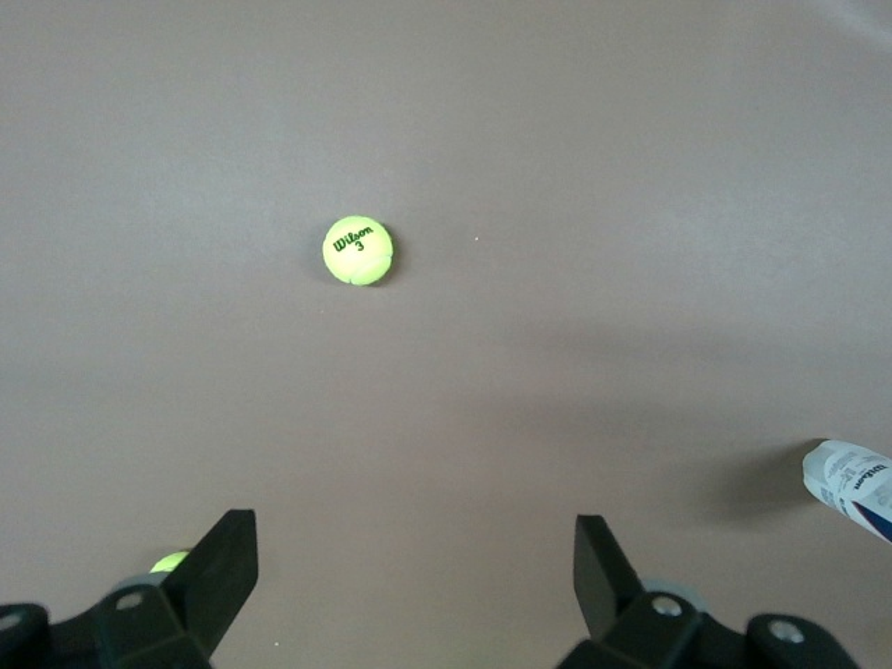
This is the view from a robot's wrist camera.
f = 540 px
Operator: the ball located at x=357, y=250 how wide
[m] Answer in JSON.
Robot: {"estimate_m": 0.066}
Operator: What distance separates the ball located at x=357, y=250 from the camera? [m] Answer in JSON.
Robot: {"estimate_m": 0.517}
